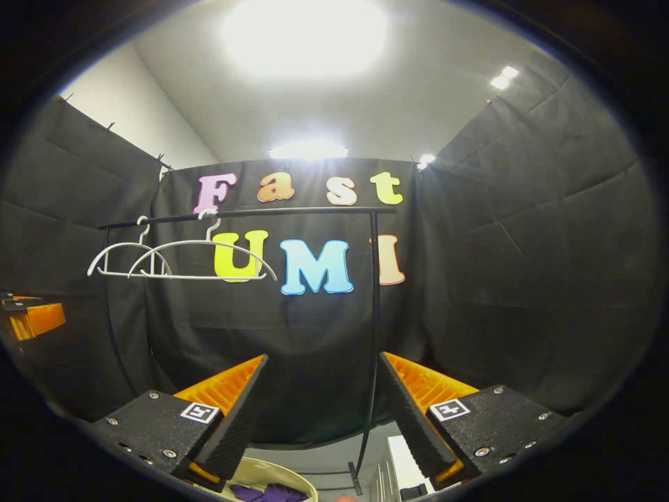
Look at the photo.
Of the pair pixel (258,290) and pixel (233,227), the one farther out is pixel (233,227).
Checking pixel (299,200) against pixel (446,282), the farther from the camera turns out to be pixel (299,200).
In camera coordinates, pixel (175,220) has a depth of 19.2 inches.
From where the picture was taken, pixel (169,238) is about 41.5 inches away.
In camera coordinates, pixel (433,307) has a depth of 36.9 inches.
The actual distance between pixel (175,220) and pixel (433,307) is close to 42.3 inches.
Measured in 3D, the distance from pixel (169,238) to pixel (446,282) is 59.1 inches.
